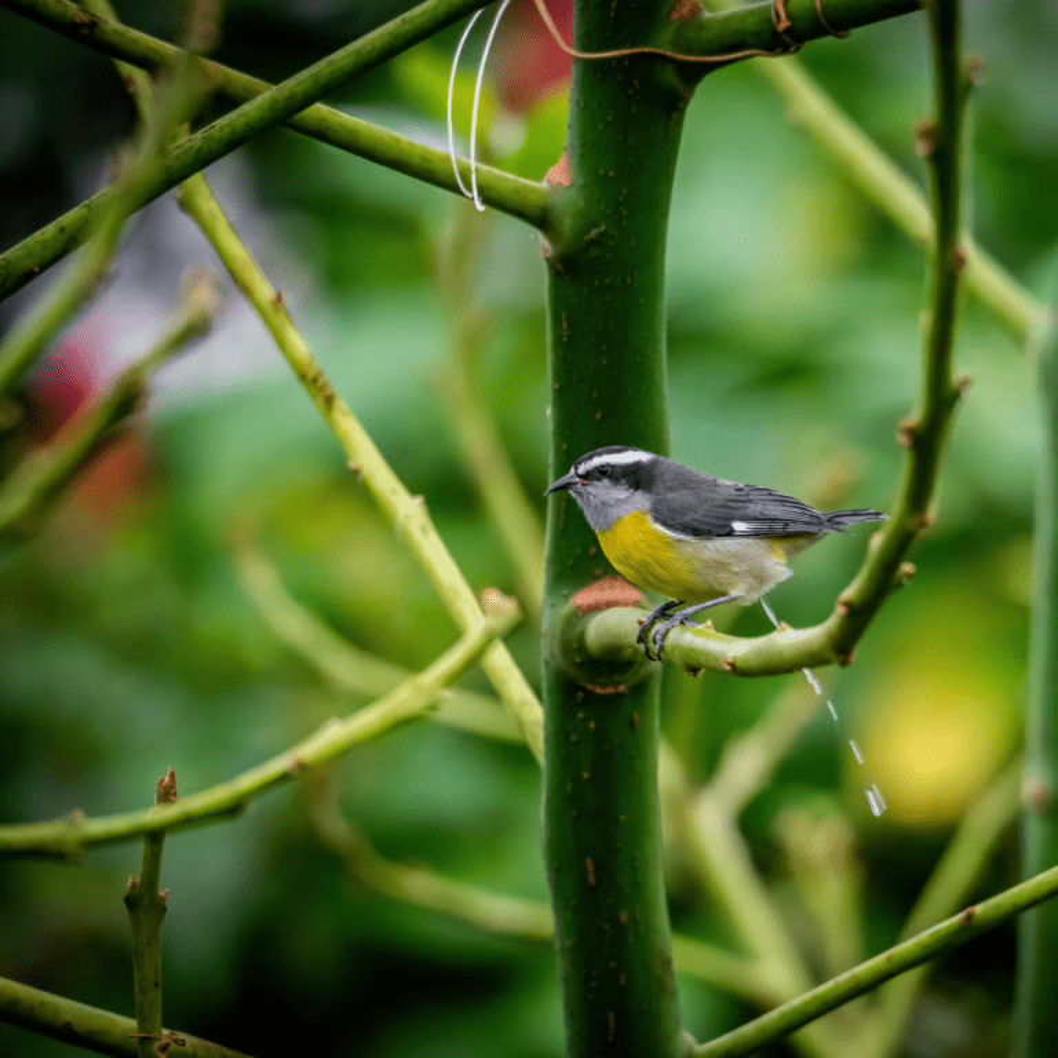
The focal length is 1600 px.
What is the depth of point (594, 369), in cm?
43.4
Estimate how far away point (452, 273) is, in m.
0.689
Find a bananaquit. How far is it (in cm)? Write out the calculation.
Pixel: (693, 531)
Endpoints: (547, 492), (880, 520)
Size in pixels = sqrt((880 - 547)^2 + (520 - 492)^2) = 334 px
Real size ≈ 11.8 cm
Distance = focal length * real size / size in pixels = 1600 * 11.8 / 334 = 56.5 cm
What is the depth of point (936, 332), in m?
0.330
